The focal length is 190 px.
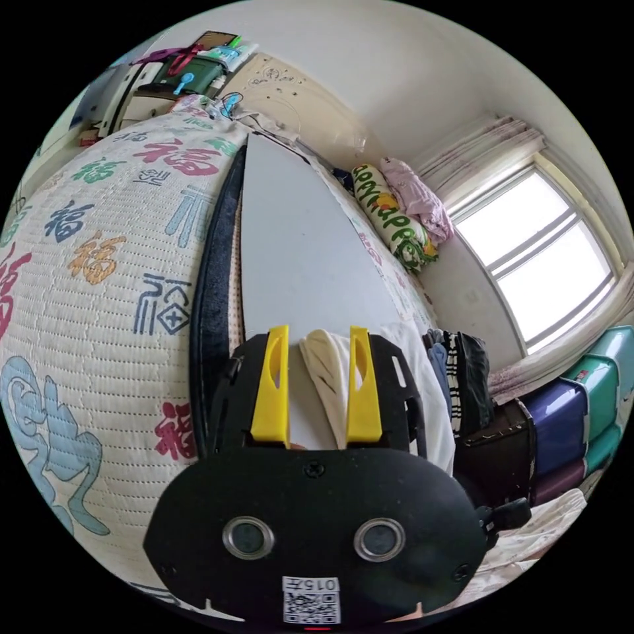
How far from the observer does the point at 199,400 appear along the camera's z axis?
14.0 cm

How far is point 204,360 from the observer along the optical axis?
158 mm

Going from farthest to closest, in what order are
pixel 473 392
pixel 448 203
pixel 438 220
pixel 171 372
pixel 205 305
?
pixel 448 203 → pixel 438 220 → pixel 473 392 → pixel 205 305 → pixel 171 372

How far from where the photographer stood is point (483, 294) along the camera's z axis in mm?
1207

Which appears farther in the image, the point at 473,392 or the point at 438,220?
the point at 438,220

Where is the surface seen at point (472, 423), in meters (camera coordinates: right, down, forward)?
(0.594, 0.388, 0.502)

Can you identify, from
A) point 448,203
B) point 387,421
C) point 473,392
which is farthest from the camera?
point 448,203

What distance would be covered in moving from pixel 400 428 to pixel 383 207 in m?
1.62

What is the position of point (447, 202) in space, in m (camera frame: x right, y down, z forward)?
(1.322, -1.235, 1.382)

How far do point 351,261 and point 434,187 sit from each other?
197.6 centimetres

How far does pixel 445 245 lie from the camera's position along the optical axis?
1.45 meters

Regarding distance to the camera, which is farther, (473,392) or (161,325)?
(473,392)

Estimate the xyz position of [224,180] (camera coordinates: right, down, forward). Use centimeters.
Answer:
(-22.1, -33.2, 32.3)

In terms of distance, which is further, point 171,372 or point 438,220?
point 438,220

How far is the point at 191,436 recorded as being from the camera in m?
0.12

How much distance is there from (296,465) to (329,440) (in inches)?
7.37

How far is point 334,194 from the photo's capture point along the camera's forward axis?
3.222 feet

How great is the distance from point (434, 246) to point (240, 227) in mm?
1749

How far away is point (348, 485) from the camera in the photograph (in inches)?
1.59

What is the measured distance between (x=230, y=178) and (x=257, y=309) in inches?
14.21

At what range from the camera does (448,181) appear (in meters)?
1.32

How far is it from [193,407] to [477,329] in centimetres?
182.5

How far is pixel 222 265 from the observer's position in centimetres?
21.9
